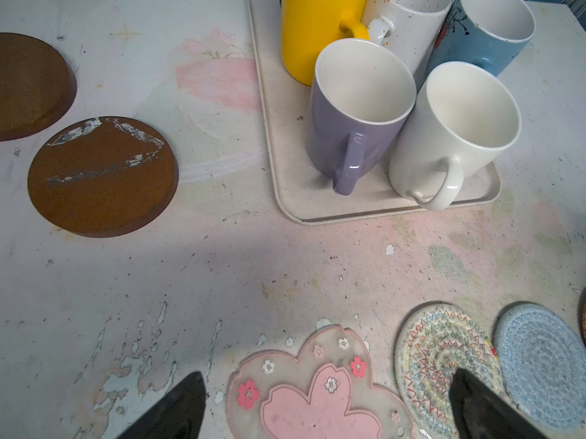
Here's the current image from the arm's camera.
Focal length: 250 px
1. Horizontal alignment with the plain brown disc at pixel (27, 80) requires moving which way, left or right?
left
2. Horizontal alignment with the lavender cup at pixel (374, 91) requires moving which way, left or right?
right
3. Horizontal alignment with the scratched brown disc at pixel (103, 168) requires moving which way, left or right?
left
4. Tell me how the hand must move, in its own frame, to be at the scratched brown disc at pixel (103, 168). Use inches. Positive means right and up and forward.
(-7.6, 1.5, 6.5)
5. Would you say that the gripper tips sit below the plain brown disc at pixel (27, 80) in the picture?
yes
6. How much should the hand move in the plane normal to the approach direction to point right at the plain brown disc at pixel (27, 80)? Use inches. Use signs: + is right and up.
(-10.8, 4.1)
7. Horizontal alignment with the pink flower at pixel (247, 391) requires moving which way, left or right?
left
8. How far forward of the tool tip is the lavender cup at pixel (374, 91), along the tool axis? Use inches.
8.4
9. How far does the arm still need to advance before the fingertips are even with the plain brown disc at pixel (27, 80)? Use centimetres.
21.2
